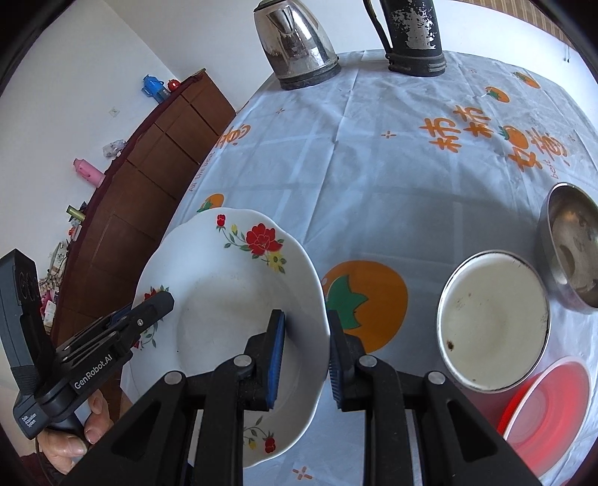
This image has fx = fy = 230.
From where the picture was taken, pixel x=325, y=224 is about 254 millimetres away.
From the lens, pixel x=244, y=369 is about 74 millimetres away.
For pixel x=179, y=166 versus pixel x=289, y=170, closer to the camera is pixel x=289, y=170.
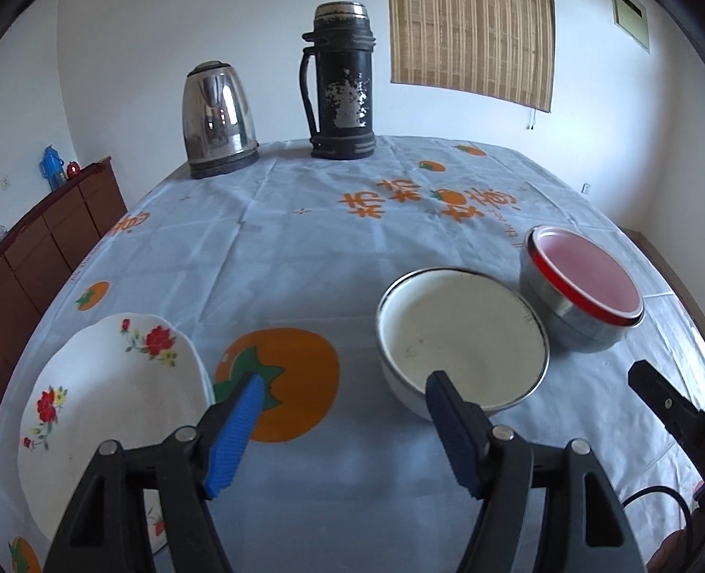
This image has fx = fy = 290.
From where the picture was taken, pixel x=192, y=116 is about 435 millimetres away.
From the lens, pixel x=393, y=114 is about 1581 millimetres away.
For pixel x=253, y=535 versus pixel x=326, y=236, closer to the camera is pixel x=253, y=535.
